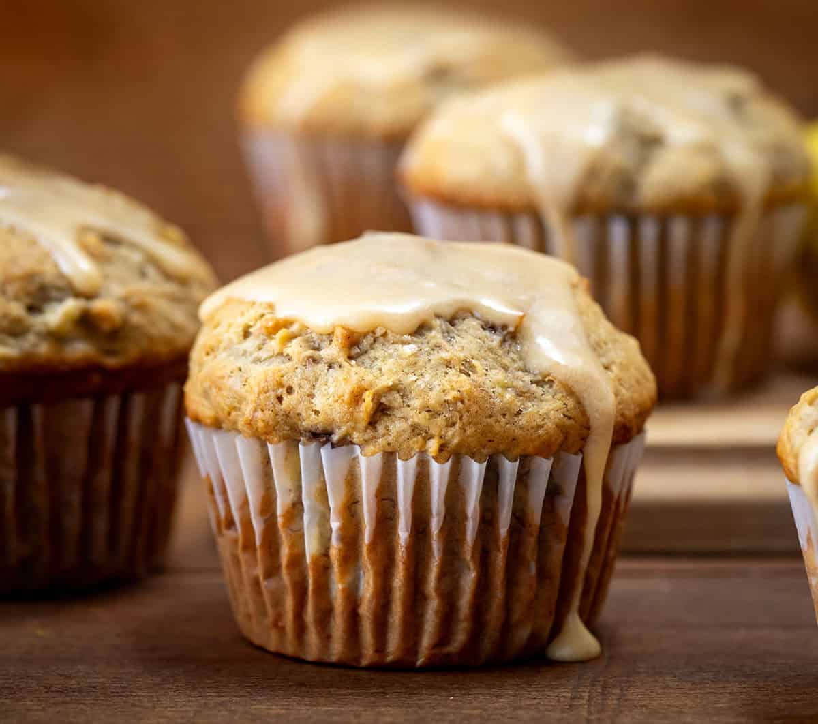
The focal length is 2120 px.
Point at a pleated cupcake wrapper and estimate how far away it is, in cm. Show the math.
Pixel: (404, 549)
Edges: (217, 540), (613, 556)
Size in pixels = √((613 − 217)² + (556 − 540)²) = 396 px
Actual size ≈ 6.2 cm
Depth = focal length × actual size / size in pixels = 2120 × 6.2 / 396 = 33.2 cm
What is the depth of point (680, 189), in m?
0.414
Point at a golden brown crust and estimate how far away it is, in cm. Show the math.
Pixel: (401, 384)
Edges: (192, 373), (654, 397)
Size in pixels = √((654 − 192)² + (397 − 373)²) = 463 px
Actual size ≈ 7.1 cm
Depth = focal length × actual size / size in pixels = 2120 × 7.1 / 463 = 32.5 cm
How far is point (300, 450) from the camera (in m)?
0.327
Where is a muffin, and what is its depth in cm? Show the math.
Pixel: (417, 453)
Edges: (191, 371), (620, 524)
Size in pixels = √((620 − 191)² + (524 − 371)²) = 455 px
Actual size ≈ 7.1 cm
Depth = focal length × actual size / size in pixels = 2120 × 7.1 / 455 = 33.1 cm
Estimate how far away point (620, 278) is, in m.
0.426
